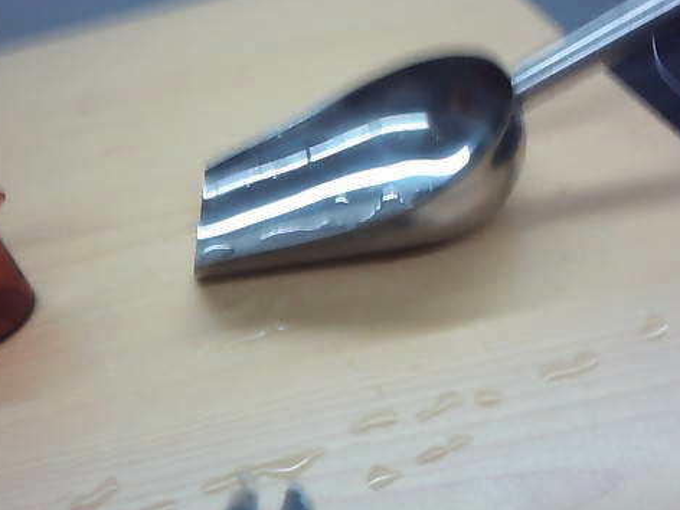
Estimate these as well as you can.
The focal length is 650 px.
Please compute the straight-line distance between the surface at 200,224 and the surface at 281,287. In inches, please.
2.4 inches
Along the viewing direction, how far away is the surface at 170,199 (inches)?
14.9 inches
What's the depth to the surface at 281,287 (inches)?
11.9 inches
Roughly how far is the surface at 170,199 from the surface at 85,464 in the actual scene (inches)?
6.8 inches
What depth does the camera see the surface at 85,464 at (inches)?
9.7 inches
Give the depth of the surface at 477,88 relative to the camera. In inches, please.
12.1 inches
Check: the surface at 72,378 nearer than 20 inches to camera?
Yes
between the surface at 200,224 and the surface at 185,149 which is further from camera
The surface at 185,149
